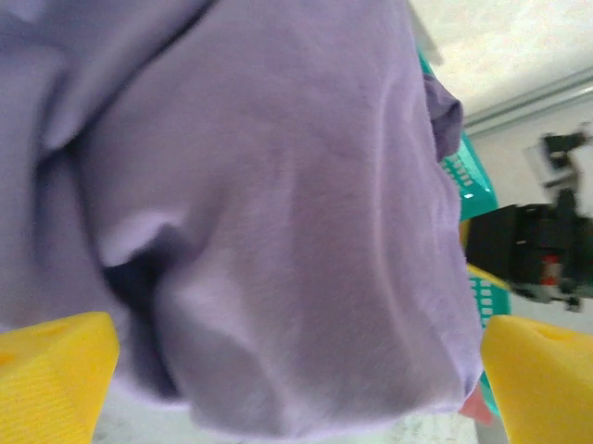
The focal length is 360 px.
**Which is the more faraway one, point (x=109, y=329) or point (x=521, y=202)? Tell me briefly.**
Point (x=521, y=202) is the more distant one.

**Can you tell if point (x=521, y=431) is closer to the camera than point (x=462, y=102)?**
yes

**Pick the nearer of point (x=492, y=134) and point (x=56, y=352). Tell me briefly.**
Point (x=56, y=352) sits closer.

